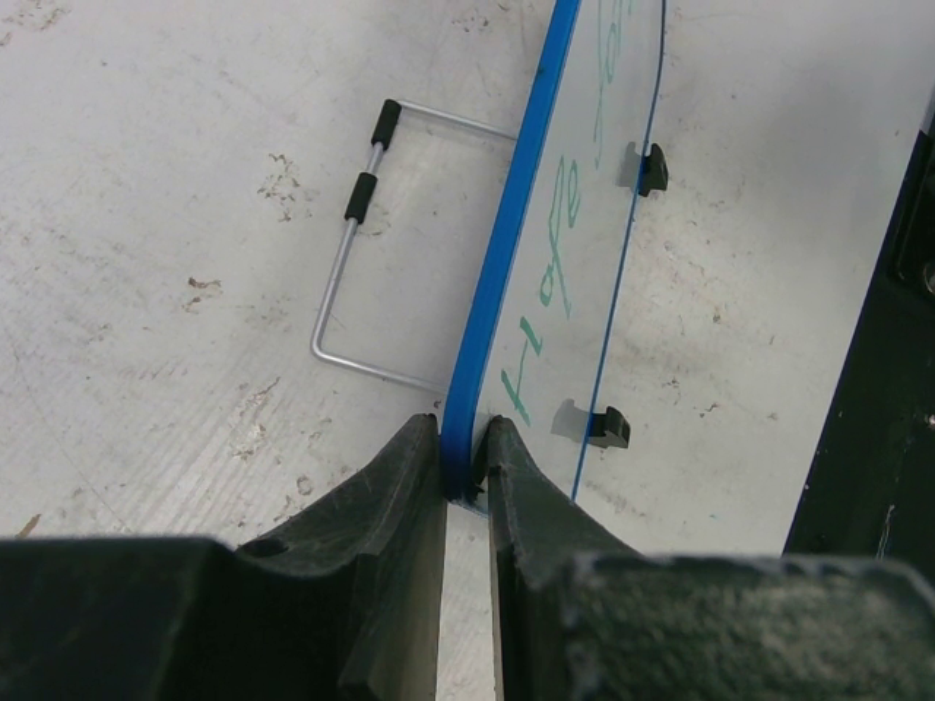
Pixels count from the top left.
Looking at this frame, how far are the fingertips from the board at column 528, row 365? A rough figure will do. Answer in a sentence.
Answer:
The gap from the gripper tips to the board is around 3 cm.
